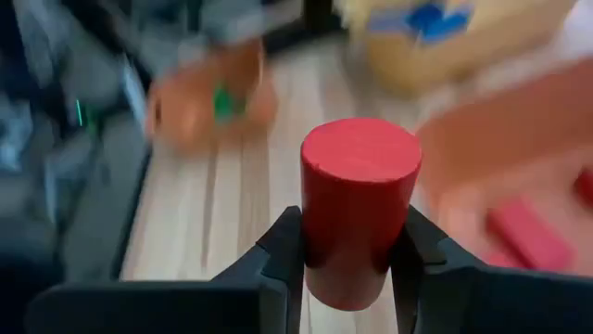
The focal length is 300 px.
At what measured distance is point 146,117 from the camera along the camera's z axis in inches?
18.62

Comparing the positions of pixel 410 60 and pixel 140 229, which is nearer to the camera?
pixel 410 60

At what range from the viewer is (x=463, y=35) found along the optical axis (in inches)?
13.71

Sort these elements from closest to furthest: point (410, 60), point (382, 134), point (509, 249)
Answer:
point (382, 134) → point (509, 249) → point (410, 60)

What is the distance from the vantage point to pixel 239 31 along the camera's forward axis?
64.0cm

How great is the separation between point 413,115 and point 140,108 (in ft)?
1.545

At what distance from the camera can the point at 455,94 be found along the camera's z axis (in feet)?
1.225

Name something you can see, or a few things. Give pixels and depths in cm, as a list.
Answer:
- round red block [359, 194]: 6.6 cm

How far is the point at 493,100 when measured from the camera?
240 mm

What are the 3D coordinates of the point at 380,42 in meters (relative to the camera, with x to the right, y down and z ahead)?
(0.096, -0.151, 0.353)

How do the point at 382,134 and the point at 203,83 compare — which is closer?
the point at 382,134

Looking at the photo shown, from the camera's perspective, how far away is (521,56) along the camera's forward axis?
36.7 cm

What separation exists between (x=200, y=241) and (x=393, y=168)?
0.377 meters

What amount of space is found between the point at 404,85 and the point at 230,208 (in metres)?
0.286

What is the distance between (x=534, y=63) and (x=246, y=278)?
0.442m

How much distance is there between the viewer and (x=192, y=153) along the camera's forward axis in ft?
1.636

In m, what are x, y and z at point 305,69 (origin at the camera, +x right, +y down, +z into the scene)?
(0.010, -0.170, 0.508)

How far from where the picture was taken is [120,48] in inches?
20.59
